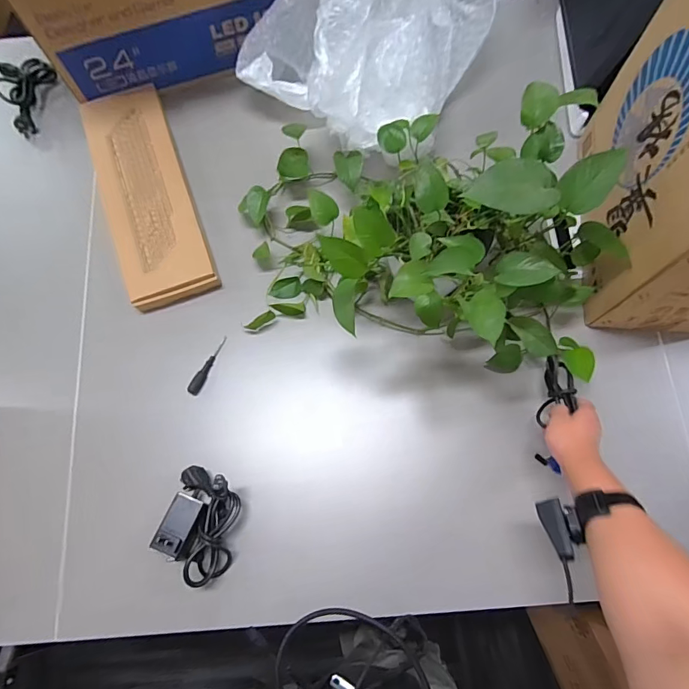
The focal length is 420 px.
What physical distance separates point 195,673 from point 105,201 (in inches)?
52.88

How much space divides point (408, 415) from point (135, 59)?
84.7cm

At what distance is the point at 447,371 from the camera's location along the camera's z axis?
2.384ft

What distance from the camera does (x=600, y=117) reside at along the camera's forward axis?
2.535ft

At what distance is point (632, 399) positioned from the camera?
0.70m

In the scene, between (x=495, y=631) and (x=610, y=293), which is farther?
(x=495, y=631)

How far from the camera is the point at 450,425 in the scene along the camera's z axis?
717mm

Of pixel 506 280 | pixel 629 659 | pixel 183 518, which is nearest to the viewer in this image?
pixel 629 659

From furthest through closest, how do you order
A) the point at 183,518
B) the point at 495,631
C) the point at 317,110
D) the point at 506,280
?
the point at 495,631 > the point at 317,110 > the point at 183,518 > the point at 506,280

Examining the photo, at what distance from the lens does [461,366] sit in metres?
0.72

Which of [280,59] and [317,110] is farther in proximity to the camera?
[280,59]

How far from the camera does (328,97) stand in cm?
68.7

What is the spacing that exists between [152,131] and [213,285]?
1.153 ft

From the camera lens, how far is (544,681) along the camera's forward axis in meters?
1.11

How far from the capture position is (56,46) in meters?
0.81

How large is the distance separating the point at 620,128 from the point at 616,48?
6.16 inches

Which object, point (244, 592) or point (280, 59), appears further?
point (280, 59)

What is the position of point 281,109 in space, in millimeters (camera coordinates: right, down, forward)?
(-128, -467, 921)

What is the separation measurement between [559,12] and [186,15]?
739 mm

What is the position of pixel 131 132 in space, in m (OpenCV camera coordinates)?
(-0.409, -0.397, 0.869)

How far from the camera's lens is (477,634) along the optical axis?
47.19 inches

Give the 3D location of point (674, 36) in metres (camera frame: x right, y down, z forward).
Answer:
(0.432, -0.395, 0.596)

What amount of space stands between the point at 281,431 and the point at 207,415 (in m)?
0.13
